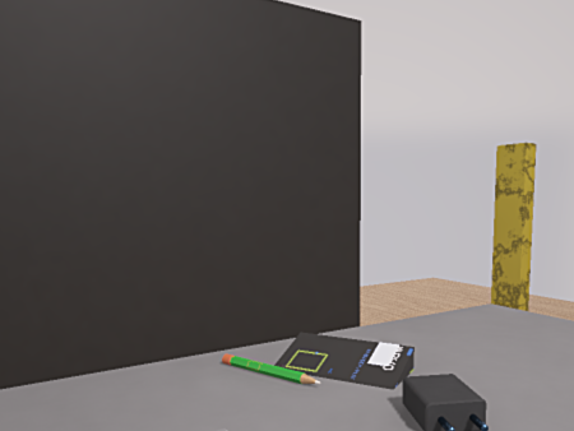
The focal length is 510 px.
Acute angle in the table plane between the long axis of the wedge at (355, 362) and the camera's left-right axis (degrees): 32 degrees
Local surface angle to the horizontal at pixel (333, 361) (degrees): 22 degrees
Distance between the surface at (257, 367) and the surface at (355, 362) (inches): 3 inches
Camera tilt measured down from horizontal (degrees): 2 degrees
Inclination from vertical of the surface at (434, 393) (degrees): 90 degrees
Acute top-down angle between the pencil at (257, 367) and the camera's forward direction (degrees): 49 degrees
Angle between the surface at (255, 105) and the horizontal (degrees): 90 degrees
